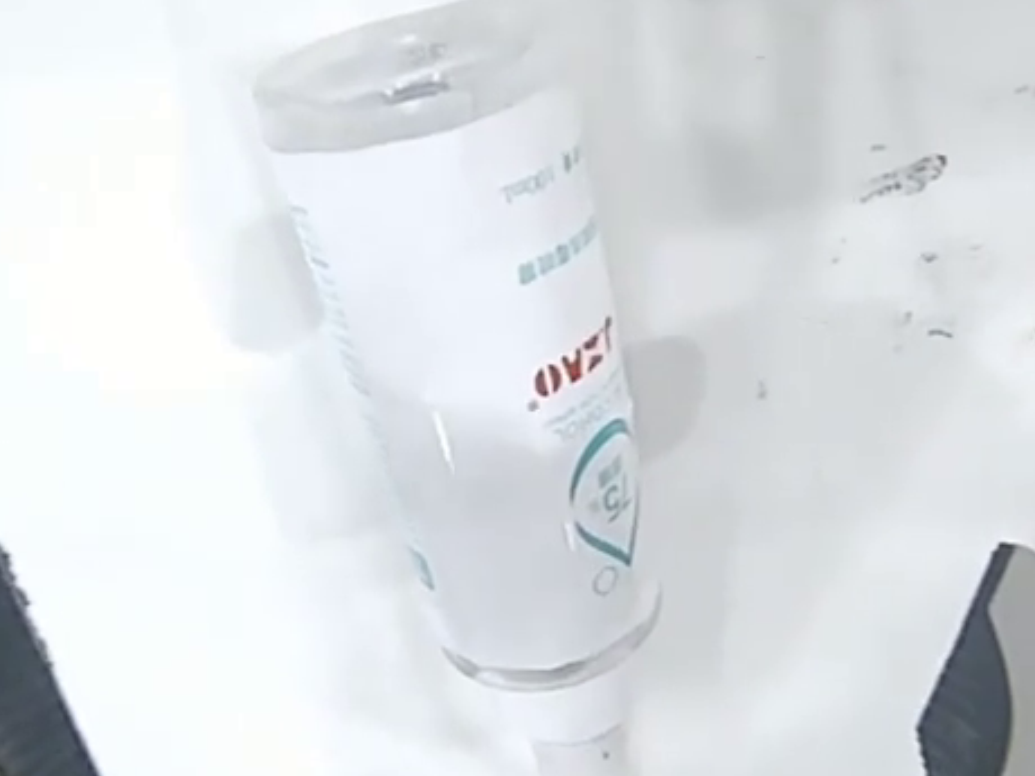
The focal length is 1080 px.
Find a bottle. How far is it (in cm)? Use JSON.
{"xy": [426, 140], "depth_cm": 12.1}
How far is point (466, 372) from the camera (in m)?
0.138
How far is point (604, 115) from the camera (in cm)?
15.5
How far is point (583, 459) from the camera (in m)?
0.149
